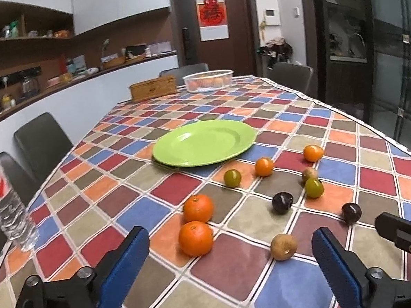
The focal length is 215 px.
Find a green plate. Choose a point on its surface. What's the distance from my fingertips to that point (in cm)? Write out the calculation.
Where the fingertips would meet: pixel (230, 225), depth ≈ 13.1 cm
Green plate: pixel (204, 142), depth ≈ 46.8 cm
Forward = object depth - fingertip depth = 46.8 - 13.1 = 33.7 cm
Right of the fingertips ≈ -5.7 cm
Down from the fingertips ≈ -9.5 cm
Straight-line distance = √(forward² + right² + down²) = √(33.7² + (-5.7)² + (-9.5)²) = 35.5 cm
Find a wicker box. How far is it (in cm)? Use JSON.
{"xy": [153, 90], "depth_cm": 102.3}
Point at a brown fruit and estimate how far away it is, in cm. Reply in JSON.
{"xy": [283, 246], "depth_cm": 19.9}
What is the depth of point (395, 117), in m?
1.107
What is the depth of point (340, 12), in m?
2.010
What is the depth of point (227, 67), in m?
2.443
